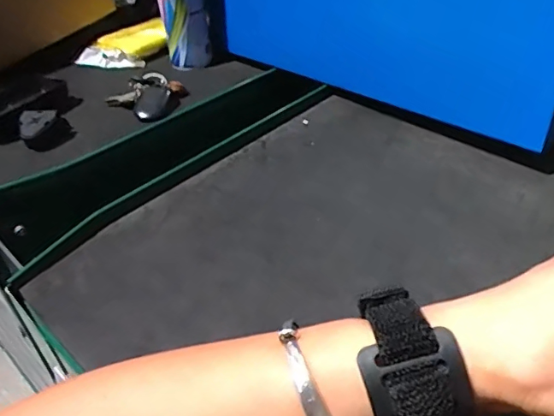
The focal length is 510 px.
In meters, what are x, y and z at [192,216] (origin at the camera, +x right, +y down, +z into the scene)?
(-0.065, 0.007, 0.392)

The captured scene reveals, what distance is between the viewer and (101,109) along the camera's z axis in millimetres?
616

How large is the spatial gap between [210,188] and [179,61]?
267 millimetres

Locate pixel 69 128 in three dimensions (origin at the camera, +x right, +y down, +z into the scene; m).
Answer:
(-0.214, -0.082, 0.522)

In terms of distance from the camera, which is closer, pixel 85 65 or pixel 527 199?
pixel 527 199

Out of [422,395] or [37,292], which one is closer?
[422,395]

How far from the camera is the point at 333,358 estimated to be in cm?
19.2

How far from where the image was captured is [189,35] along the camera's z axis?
1.983 feet

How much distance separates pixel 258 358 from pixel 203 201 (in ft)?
0.729

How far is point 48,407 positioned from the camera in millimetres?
209

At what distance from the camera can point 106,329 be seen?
32.5cm

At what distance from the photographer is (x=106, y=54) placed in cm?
65.8

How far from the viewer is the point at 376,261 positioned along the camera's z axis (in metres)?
0.352

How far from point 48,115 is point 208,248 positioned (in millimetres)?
257

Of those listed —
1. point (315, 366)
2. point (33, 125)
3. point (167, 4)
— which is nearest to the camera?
point (315, 366)

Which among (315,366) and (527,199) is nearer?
(315,366)

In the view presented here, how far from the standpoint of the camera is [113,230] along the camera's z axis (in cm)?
38.0

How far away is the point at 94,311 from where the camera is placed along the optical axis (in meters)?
0.327

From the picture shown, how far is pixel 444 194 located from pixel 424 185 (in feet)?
0.059

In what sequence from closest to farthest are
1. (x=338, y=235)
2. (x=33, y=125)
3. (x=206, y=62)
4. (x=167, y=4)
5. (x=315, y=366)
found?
1. (x=315, y=366)
2. (x=338, y=235)
3. (x=33, y=125)
4. (x=167, y=4)
5. (x=206, y=62)

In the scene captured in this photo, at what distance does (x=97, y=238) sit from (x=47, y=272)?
45 mm

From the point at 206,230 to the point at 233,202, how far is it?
35mm

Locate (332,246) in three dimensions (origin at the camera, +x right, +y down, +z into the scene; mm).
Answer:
(39, 27, 361)
